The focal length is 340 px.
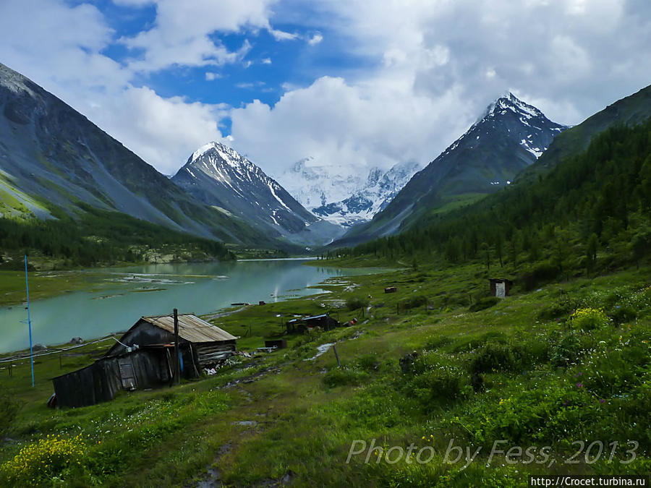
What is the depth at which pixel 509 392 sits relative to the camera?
35.5ft

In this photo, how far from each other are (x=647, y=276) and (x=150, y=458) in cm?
3629

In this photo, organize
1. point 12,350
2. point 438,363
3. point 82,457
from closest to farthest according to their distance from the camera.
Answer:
point 82,457 → point 438,363 → point 12,350

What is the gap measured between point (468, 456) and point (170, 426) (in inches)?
507

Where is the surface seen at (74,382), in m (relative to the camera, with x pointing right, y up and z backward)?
(-23.41, -12.93, -31.95)

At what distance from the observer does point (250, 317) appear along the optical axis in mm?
75500

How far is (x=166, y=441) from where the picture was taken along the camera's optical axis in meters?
14.0

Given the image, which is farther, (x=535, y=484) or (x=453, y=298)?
(x=453, y=298)

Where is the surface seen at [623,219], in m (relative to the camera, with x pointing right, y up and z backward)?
(49.45, 4.09, -57.00)

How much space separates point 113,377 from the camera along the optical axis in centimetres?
3331

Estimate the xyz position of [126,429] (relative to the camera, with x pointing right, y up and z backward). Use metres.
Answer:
(-9.37, -8.74, -16.14)

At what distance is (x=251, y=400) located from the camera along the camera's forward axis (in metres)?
20.3

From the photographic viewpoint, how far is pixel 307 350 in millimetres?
34781

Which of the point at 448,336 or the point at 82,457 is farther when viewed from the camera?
the point at 448,336

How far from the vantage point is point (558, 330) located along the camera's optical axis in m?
16.5

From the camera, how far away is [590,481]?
6.07 m

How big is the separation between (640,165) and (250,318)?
3626 inches

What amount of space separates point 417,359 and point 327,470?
905cm

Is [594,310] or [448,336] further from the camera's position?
[448,336]

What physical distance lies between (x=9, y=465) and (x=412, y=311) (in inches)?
1982

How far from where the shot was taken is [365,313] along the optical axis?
216 feet

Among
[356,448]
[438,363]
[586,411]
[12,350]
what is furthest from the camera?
[12,350]

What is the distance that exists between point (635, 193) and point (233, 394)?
7751 centimetres
